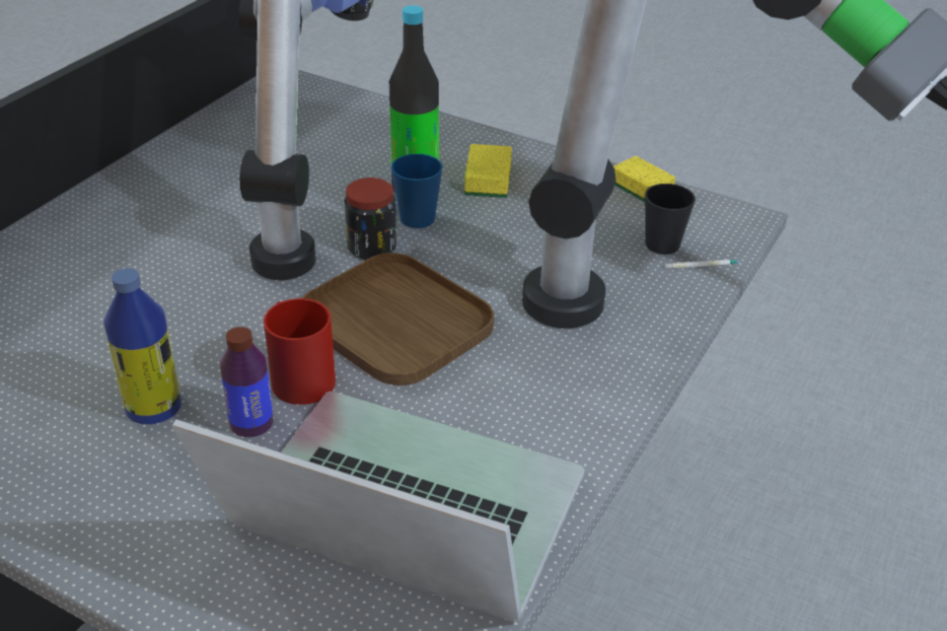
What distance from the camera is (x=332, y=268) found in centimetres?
161.2

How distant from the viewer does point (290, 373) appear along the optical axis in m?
1.352

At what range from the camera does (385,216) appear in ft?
5.205

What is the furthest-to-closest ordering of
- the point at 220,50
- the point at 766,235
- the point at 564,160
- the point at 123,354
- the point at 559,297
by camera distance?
the point at 220,50
the point at 766,235
the point at 559,297
the point at 564,160
the point at 123,354

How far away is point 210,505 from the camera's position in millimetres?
1252

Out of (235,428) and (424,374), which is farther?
(424,374)

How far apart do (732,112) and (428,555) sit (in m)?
3.126

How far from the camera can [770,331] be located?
9.638 feet

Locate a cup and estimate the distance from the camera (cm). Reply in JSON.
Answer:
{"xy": [667, 216], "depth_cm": 160.4}

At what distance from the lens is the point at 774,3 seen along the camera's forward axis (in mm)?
1224

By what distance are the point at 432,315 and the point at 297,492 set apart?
49.8 cm

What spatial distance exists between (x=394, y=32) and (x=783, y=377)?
230.3 cm

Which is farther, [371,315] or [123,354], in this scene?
[371,315]

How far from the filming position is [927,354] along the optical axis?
2878mm

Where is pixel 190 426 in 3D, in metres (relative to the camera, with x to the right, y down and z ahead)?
(-0.269, 0.106, 1.052)

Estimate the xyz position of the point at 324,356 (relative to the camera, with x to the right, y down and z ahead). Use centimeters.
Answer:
(-18.4, 5.0, 135.7)

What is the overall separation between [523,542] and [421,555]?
0.528 feet

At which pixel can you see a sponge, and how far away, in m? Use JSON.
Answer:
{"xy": [639, 176], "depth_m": 1.769}

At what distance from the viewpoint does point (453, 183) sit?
180.2cm
